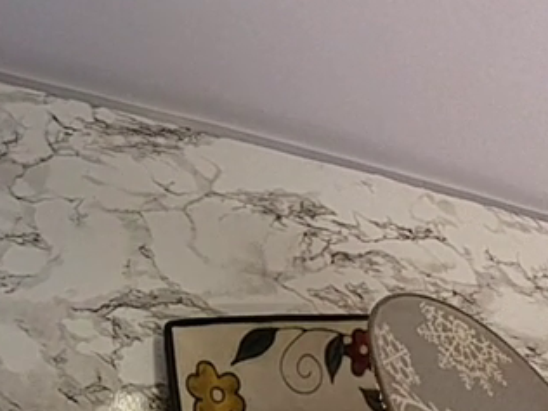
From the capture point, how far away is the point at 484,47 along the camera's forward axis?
21.30 inches

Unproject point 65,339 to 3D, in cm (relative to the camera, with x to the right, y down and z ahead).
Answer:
(-14.7, 9.8, 39.4)

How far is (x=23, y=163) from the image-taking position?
0.46 meters

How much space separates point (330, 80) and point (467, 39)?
0.466 ft

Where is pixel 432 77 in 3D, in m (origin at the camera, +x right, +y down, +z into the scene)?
(0.162, -0.126, 0.567)

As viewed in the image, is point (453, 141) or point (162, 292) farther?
point (453, 141)

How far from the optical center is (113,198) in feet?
1.58

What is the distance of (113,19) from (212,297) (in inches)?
10.11

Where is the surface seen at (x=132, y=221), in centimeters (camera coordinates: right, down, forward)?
(-11.7, 1.3, 47.6)

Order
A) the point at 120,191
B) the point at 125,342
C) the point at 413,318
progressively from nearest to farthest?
the point at 413,318
the point at 125,342
the point at 120,191

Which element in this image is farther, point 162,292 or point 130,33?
point 130,33

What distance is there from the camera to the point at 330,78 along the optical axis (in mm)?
563

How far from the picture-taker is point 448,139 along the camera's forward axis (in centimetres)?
64.1

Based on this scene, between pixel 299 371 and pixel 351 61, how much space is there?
0.29 metres

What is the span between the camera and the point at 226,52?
0.53 meters

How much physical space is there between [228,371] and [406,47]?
1.099ft

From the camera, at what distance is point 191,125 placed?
0.57 metres

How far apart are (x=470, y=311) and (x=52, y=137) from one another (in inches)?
17.50

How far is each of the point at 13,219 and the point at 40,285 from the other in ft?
0.20

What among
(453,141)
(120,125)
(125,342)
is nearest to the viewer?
(125,342)

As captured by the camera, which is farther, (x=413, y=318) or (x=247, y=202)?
(x=247, y=202)

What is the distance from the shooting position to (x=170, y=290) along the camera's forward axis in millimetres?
455

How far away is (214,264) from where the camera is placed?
0.49 metres
